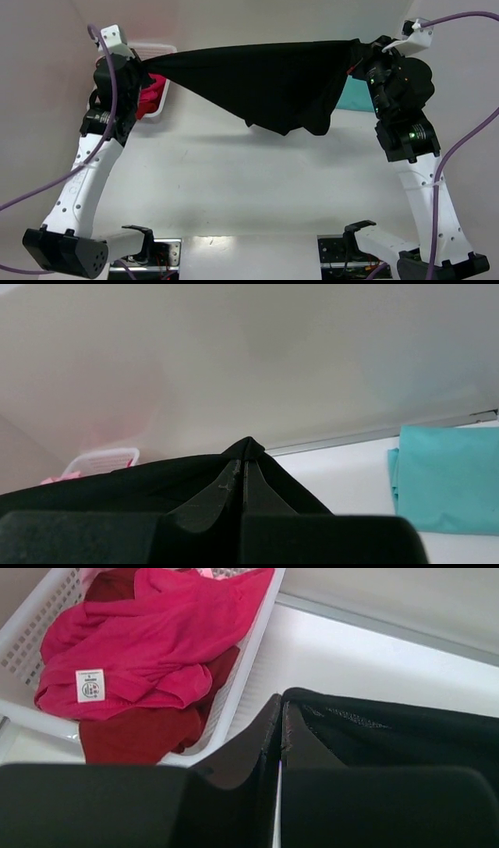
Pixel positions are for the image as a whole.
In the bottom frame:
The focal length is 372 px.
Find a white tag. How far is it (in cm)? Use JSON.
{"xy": [90, 685], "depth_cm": 37.7}
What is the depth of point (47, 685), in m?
0.394
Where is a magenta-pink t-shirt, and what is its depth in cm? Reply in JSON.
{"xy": [156, 637], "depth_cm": 44.7}
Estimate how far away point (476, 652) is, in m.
0.689
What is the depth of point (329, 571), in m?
0.600
